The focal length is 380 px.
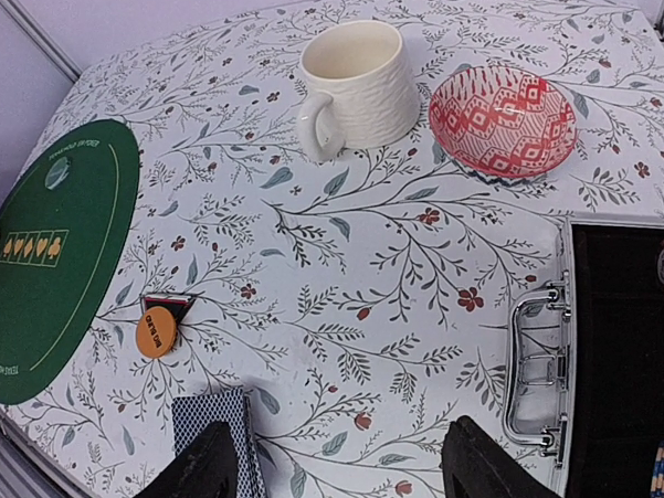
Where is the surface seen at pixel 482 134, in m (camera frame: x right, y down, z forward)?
(0.131, -0.100, 0.299)

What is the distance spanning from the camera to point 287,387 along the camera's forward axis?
0.269m

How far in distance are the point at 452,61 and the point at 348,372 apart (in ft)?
1.091

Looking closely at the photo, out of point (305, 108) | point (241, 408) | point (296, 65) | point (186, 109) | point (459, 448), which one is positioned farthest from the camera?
point (186, 109)

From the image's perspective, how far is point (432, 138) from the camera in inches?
12.81

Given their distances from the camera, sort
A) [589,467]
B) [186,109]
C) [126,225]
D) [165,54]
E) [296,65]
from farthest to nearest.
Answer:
[165,54] > [186,109] > [296,65] > [126,225] > [589,467]

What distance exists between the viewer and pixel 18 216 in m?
0.510

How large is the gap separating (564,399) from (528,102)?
0.776ft

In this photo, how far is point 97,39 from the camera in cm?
62.1

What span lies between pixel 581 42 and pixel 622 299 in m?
0.315

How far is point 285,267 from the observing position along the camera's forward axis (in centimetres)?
31.2

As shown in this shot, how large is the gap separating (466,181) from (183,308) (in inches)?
10.75

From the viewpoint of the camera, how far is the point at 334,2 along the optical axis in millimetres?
480

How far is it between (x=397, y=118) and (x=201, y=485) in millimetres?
303

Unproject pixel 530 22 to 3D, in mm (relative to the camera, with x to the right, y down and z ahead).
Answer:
(244, -278, 360)

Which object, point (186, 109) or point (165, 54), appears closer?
point (186, 109)

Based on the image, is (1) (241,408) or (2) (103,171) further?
(2) (103,171)

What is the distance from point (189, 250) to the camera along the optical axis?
35.2 centimetres

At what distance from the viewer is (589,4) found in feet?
1.153

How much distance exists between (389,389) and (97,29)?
849 millimetres

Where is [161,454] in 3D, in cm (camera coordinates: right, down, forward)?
(-14.8, 17.8, 27.0)

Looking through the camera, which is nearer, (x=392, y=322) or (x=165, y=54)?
(x=392, y=322)

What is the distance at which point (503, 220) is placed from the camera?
0.275m
